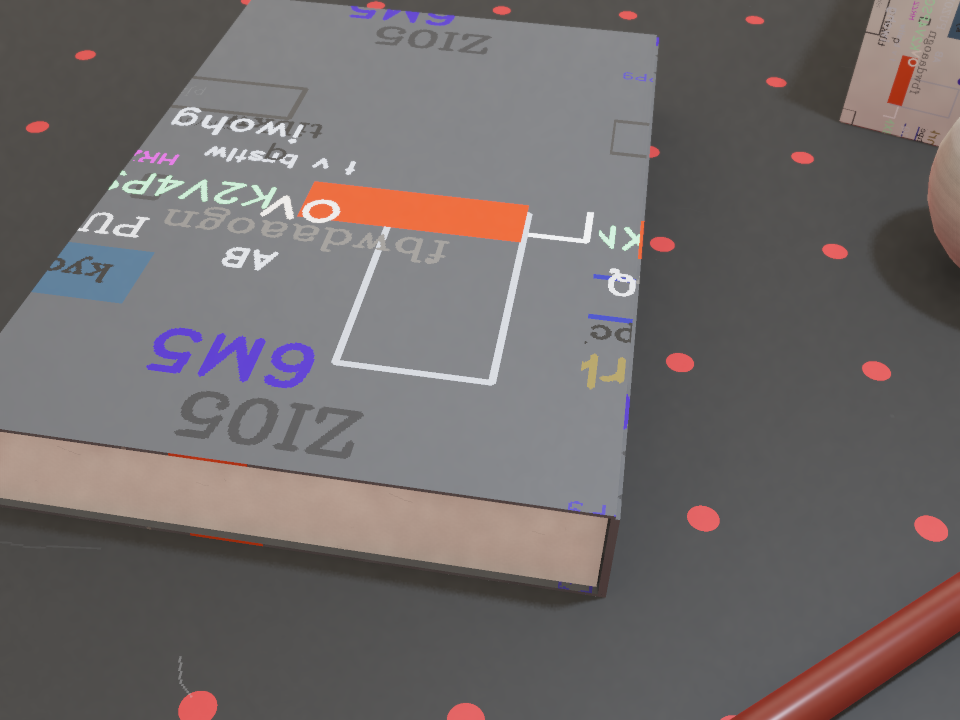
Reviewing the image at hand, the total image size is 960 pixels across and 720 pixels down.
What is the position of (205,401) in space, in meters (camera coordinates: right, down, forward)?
(-0.065, 0.010, 0.247)

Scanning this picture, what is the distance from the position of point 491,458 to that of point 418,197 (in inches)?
4.15

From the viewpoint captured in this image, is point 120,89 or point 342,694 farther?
point 120,89

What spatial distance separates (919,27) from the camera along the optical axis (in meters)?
0.373

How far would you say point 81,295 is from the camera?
10.81 inches

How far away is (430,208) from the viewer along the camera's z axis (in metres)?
0.307

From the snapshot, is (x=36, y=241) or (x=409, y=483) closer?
(x=409, y=483)

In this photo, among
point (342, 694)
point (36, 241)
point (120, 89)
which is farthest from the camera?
point (120, 89)

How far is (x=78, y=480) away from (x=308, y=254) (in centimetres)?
8.6

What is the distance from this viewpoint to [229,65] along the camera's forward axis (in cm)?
36.8

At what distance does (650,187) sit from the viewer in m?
0.373

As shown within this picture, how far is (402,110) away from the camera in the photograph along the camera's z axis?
34.8cm

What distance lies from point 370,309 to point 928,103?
242mm

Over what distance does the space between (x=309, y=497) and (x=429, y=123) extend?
15.1 cm

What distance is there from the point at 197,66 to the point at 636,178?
8.20 inches

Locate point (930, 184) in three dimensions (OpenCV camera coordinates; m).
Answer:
(0.140, -0.055, 0.323)

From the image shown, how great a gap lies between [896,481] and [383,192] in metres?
0.166

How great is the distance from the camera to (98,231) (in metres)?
0.295

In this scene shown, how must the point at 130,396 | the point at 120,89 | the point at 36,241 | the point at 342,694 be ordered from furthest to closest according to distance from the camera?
1. the point at 120,89
2. the point at 36,241
3. the point at 130,396
4. the point at 342,694

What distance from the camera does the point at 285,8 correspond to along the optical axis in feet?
1.319

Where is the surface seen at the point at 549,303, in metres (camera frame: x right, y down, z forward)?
(0.019, -0.015, 0.277)

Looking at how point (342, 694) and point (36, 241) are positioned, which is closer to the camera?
point (342, 694)

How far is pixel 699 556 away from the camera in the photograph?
0.255 meters
